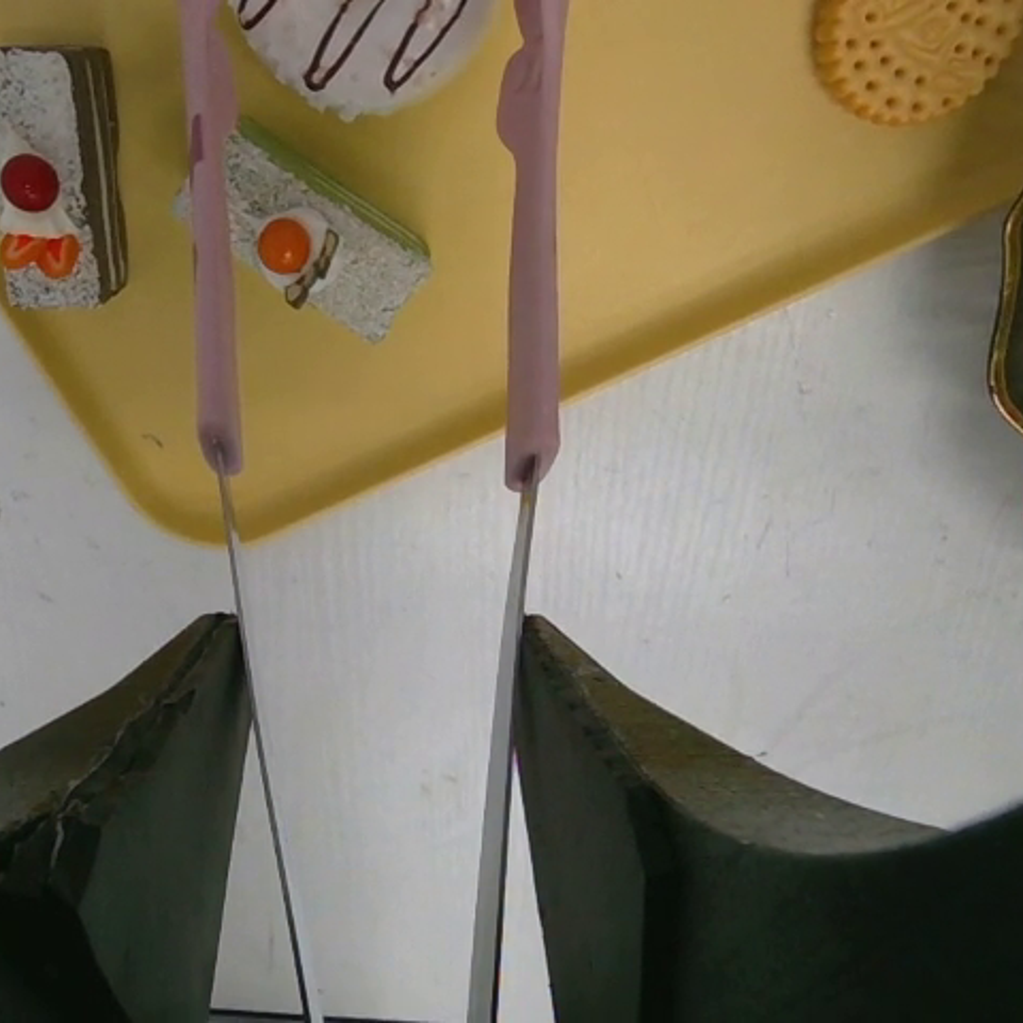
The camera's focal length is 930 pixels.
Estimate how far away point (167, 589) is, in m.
0.325
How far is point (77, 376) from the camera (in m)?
0.289
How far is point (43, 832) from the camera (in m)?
0.065
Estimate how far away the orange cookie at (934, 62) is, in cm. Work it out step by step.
True size ≈ 4.5 cm
Edge pixels: (817, 62), (1000, 62)
Size in pixels = 1000 - 817 = 183 px
Distance = focal length · true size / size in pixels = 930 · 4.5 / 183 = 22.9 cm
